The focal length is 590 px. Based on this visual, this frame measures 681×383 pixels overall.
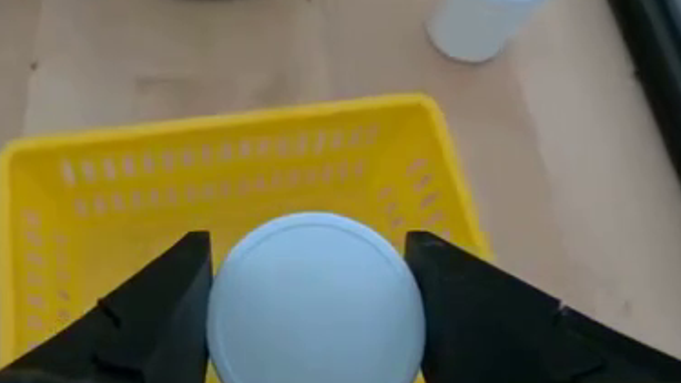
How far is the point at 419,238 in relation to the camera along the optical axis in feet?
0.341

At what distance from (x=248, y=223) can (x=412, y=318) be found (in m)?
0.156

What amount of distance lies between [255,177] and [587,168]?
16.6 cm

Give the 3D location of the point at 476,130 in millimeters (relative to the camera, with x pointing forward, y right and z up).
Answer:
(294, 64, 30)

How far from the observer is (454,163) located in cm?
20.9

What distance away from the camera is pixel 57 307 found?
0.645 ft

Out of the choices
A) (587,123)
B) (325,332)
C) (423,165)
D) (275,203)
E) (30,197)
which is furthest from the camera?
(587,123)

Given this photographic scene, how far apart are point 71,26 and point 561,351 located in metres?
0.265

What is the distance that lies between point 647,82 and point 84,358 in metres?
0.334

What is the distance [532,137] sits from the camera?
0.300 meters

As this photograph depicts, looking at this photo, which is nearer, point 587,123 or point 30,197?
point 30,197

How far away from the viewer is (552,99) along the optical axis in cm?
31.2

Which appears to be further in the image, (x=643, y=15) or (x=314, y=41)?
(x=643, y=15)

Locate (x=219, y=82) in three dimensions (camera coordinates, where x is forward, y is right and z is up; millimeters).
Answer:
(269, -57, 51)

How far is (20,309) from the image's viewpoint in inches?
6.47

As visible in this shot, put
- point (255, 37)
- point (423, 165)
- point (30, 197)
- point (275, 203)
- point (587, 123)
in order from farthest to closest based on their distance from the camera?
point (587, 123) → point (255, 37) → point (275, 203) → point (423, 165) → point (30, 197)

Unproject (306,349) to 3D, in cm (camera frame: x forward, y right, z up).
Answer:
(9.7, -0.6, -2.5)

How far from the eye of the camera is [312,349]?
97 millimetres

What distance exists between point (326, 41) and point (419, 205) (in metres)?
0.113

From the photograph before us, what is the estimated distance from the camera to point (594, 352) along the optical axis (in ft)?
0.223

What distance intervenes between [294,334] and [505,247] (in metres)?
0.193

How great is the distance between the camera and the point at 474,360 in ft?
0.269
